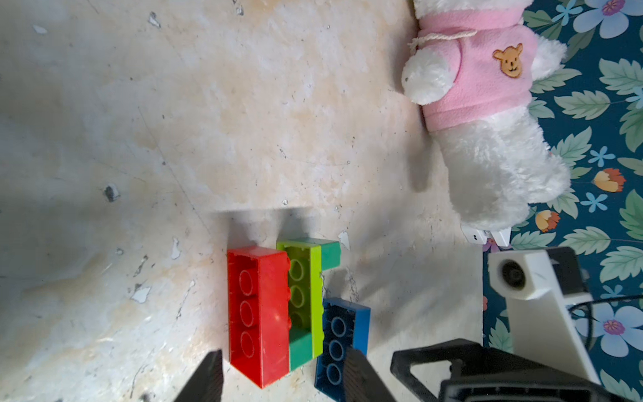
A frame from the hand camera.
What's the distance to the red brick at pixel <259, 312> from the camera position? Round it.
Roughly 14 centimetres.
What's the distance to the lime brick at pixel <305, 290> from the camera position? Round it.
Roughly 17 centimetres.
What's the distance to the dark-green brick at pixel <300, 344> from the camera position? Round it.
Roughly 16 centimetres.
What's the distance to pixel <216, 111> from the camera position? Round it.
Roughly 15 centimetres.
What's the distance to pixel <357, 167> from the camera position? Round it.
Roughly 26 centimetres.
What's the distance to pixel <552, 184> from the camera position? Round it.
Roughly 36 centimetres.
